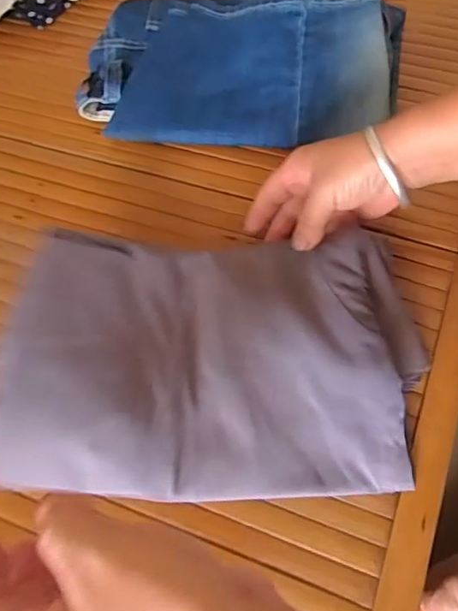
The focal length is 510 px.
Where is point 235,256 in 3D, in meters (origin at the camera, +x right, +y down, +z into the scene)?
(0.009, -0.043, 0.403)

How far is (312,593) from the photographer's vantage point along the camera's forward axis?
34.1 centimetres

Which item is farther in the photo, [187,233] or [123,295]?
[187,233]

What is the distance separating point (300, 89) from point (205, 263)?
189 mm

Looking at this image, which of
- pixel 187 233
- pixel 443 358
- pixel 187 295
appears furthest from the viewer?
pixel 187 233

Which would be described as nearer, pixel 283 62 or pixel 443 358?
pixel 443 358

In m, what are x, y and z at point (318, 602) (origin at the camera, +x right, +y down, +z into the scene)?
(0.060, 0.178, 0.338)

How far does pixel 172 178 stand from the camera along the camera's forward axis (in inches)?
18.76

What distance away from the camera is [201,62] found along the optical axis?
49.3 cm

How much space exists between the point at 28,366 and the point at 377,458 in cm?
23.2

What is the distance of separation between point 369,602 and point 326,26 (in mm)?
471

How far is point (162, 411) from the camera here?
0.374 m

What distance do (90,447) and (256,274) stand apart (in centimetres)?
15.8

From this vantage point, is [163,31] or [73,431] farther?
[163,31]

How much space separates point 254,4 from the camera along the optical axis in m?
0.488

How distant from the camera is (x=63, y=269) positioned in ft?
1.285

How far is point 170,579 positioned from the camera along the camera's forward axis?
0.198 m

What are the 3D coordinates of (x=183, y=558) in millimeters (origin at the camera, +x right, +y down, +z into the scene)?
(-13, 89, 209)

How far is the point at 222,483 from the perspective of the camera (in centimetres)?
36.3

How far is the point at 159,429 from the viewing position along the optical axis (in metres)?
0.370

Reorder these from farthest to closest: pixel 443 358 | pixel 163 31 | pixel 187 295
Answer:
pixel 163 31, pixel 187 295, pixel 443 358

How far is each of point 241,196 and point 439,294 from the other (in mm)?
192

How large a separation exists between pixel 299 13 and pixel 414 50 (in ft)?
0.420
